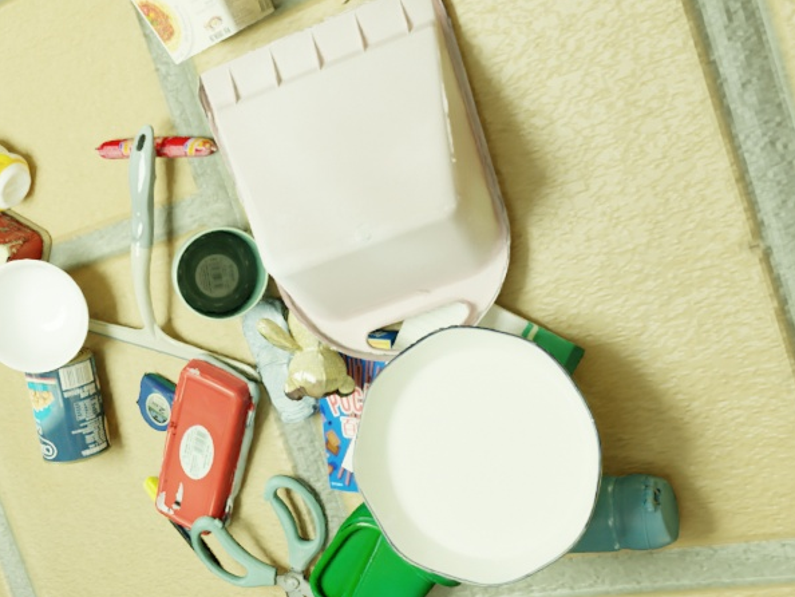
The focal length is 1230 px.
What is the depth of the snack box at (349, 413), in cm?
113.3
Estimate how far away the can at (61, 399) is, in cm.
131.6
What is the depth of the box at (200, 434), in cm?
124.1
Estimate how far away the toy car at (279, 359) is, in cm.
116.5
